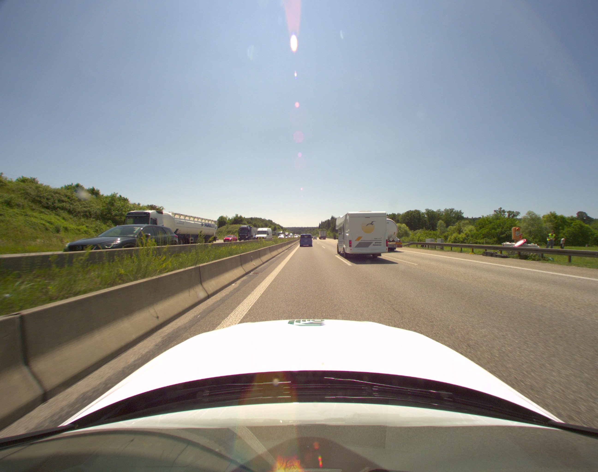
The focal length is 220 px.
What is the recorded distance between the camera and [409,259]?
13200 millimetres

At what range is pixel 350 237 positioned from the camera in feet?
42.6

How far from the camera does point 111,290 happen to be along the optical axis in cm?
311

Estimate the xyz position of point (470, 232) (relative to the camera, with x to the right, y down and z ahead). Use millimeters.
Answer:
(52112, -658, 69499)

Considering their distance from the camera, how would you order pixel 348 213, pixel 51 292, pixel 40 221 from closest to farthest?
1. pixel 51 292
2. pixel 348 213
3. pixel 40 221

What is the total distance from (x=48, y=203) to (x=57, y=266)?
35119mm

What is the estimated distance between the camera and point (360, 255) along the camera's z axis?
1328 cm

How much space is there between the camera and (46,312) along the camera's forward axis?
2345 mm

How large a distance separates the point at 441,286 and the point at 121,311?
7.37m

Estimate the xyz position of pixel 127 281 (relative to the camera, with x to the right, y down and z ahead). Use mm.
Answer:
(-3087, 805, 3937)

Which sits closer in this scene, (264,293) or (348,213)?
(264,293)

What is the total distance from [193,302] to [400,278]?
21.0 ft

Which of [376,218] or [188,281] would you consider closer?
[188,281]

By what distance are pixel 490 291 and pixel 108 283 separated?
819 centimetres

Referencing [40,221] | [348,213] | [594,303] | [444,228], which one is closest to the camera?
[594,303]

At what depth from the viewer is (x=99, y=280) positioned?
3.52 metres

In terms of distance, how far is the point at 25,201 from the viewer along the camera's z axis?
24.6m

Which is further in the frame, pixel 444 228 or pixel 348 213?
pixel 444 228

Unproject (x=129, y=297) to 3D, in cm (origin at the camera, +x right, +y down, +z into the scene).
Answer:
(-266, 95, 344)

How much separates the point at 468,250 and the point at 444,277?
55.6 ft

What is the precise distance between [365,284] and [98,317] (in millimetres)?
6001

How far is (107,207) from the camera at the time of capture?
36887 millimetres

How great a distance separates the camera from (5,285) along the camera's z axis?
2824 millimetres
